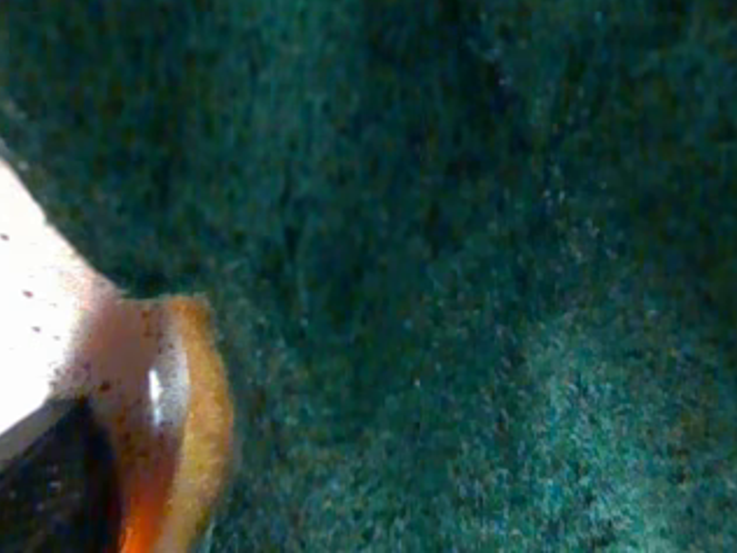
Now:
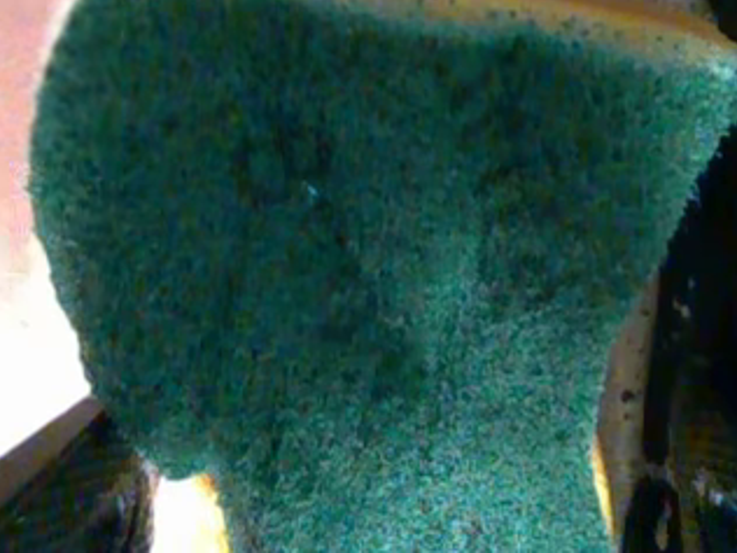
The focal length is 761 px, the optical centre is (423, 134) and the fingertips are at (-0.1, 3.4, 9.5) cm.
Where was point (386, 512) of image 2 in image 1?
[462, 361]
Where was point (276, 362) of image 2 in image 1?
[291, 90]
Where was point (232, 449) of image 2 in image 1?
[218, 239]
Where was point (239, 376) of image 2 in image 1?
[226, 108]
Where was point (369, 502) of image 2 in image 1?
[438, 345]
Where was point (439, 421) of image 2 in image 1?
[544, 228]
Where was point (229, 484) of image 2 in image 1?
[222, 310]
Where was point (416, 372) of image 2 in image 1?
[515, 142]
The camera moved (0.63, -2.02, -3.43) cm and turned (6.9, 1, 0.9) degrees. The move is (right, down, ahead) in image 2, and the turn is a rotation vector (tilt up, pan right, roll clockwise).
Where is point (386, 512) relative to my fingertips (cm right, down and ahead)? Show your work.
In image 1: (462, 361)
Lens distortion: small
Corrected for the turn = (462, 361) rotated by (-6.9, -1, -0.9) degrees = (455, 464)
Shift in x = 455 − 386 = 69 px
Pixels from centre = 455 − 423 = 32 px
Depth = (focal length × move right − pixels from centre × move ahead) ÷ shift = (761 × 0.63 − 32 × (-3.43)) ÷ 69 = (479.43 − (-109.76)) ÷ 69 = 589.19 ÷ 69 = 8.5 cm
Right of the camera = (x − centre x) × depth ÷ focal length = (386 − 423) × 8.5 ÷ 761 = -0.4 cm
Down from the camera = (y − centre y) × depth ÷ focal length = (512 − 134) × 8.5 ÷ 761 = 4.2 cm
Offset = (right, down, depth) − fingertips = (-0.4, 4.2, 8.5) − (-0.1, 3.4, 9.5) = (-0.3, 0.8, -1.0) cm
If I closed now, would that point be between the fingertips? yes
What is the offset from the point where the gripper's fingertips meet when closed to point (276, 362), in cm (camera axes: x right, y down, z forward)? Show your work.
In image 1: (291, 90)
Lens distortion: small
Corrected for the turn = (291, 90) rotated by (-6.9, -1, -0.9) degrees = (277, 184)
Shift in y = 184 − 362 = -178 px
Pixels from centre = 184 − 134 = 50 px
Depth = (focal length × move down − pixels from centre × move ahead) ÷ shift = (761 × (-2.02) − 50 × (-3.43)) ÷ (-178) = (-1537.22 − (-171.5)) ÷ (-178) = -1365.72 ÷ (-178) = 7.7 cm
Right of the camera = (x − centre x) × depth ÷ focal length = (276 − 423) × 7.7 ÷ 761 = -1.5 cm
Down from the camera = (y − centre y) × depth ÷ focal length = (362 − 134) × 7.7 ÷ 761 = 2.3 cm
Offset = (right, down, depth) − fingertips = (-1.5, 2.3, 7.7) − (-0.1, 3.4, 9.5) = (-1.4, -1.1, -1.8) cm
If I closed now, would that point be between the fingertips? maybe
